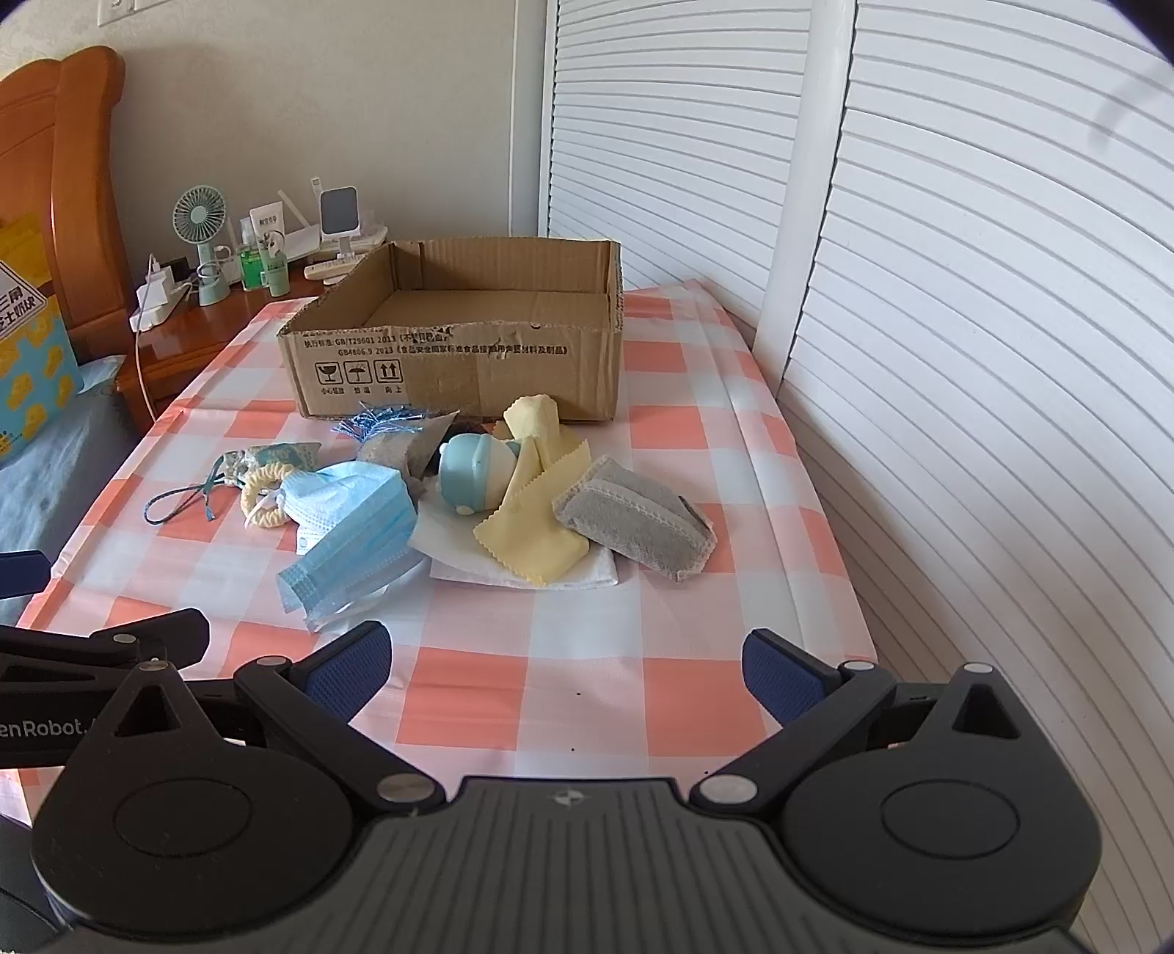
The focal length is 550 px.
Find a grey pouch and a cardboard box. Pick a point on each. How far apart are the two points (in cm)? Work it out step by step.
Grey pouch: pixel (617, 508), depth: about 30.4 cm
Cardboard box: pixel (515, 332), depth: about 34.3 cm
Offset across the image: about 12.9 cm
Depth offset = 34.3 - 30.4 = 3.9 cm
Distance = sqrt(offset across the image^2 + depth offset^2) = sqrt(12.9^2 + 3.9^2) = 13.5 cm
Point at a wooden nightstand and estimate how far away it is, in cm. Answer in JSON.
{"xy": [177, 349], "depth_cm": 61.9}
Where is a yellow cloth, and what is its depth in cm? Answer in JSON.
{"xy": [523, 534], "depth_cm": 29.6}
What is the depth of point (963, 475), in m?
0.328
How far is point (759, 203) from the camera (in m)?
0.495
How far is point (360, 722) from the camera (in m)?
0.223
